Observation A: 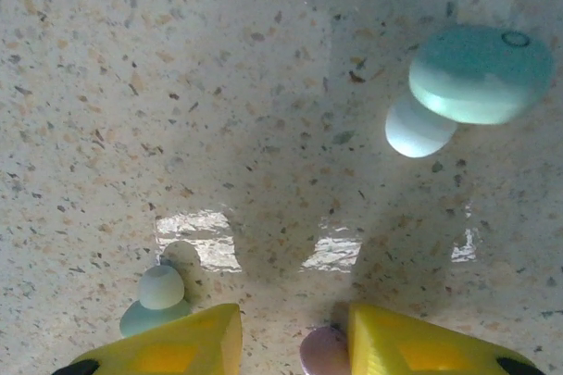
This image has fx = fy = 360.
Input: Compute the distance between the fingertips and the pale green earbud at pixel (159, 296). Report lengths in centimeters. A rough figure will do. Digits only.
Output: 4
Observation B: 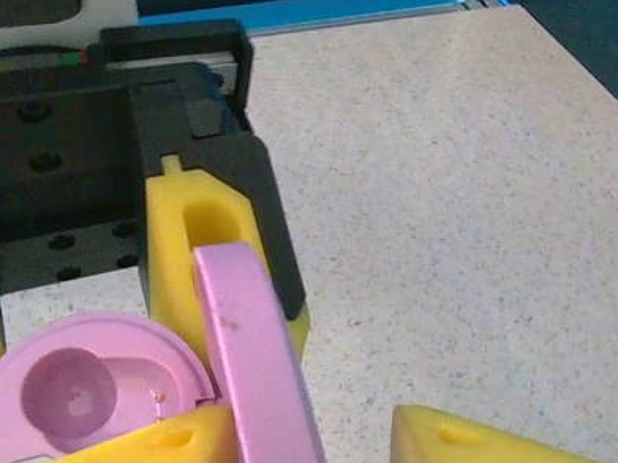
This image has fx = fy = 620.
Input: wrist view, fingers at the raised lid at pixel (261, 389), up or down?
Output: up
